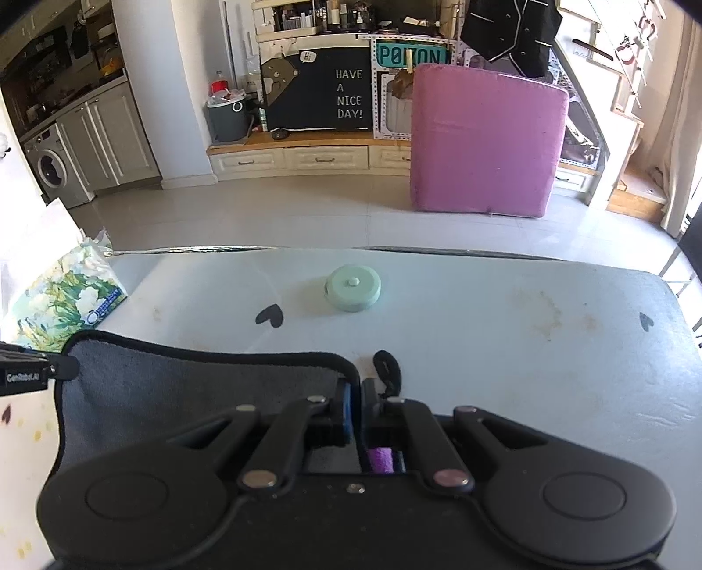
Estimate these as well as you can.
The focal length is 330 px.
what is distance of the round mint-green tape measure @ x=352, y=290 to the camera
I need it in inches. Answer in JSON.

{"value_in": 11.8}

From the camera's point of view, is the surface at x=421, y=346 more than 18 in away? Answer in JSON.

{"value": false}

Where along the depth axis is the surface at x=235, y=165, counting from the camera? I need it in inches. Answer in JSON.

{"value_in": 69.6}

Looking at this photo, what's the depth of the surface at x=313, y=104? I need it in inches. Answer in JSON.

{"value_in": 60.2}

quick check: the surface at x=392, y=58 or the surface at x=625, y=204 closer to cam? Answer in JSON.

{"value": "surface at x=392, y=58"}

